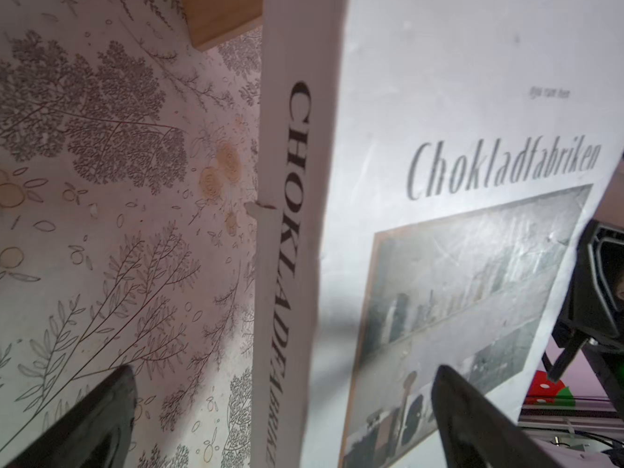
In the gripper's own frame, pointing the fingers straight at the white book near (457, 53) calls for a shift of 4.2 cm to the right and 8.4 cm up.
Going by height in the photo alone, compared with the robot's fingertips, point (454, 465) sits lower.
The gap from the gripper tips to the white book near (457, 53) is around 9.6 cm.
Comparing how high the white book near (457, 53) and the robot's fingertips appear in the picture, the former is higher.
